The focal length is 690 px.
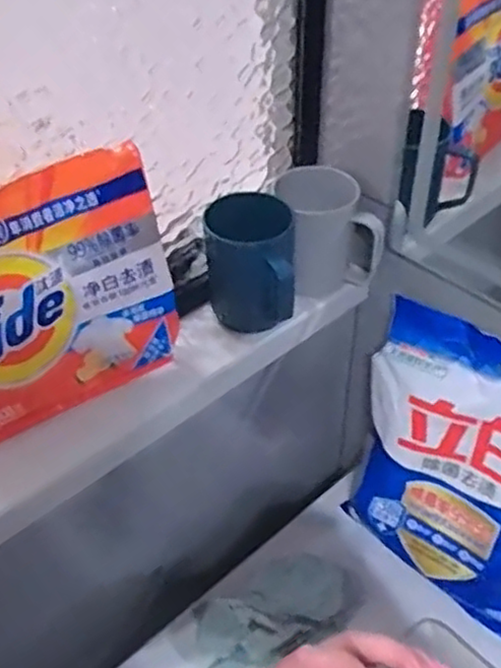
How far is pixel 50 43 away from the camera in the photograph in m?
0.45

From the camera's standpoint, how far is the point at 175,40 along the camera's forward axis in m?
0.53

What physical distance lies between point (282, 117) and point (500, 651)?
0.58m

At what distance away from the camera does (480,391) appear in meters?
0.67

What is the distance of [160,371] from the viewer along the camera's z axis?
0.62 metres

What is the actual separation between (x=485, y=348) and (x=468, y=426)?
9.6cm

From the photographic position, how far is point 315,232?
63.5cm

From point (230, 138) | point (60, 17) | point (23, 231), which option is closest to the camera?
point (60, 17)

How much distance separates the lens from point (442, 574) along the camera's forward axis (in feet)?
2.46

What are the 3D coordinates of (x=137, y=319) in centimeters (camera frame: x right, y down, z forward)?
(-9.7, -1.3, 58.6)

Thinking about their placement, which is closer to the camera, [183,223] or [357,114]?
[183,223]

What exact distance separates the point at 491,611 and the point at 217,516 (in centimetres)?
30.9

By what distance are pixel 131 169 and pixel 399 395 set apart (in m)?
0.37

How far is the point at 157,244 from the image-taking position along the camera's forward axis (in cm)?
56.1

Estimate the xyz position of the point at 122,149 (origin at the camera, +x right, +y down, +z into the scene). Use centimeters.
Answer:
(-9.7, -14.0, 51.9)

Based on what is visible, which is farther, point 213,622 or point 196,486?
point 196,486

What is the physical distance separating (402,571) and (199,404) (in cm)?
34.6

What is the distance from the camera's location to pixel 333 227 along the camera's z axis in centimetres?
64.3

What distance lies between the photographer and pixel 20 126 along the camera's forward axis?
465mm

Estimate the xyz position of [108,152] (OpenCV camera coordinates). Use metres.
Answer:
(-0.107, -0.136, 0.514)

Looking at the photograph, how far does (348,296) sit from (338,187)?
0.394 ft

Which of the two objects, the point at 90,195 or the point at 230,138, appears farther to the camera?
the point at 230,138

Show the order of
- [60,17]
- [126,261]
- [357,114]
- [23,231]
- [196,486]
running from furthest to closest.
1. [196,486]
2. [357,114]
3. [126,261]
4. [23,231]
5. [60,17]
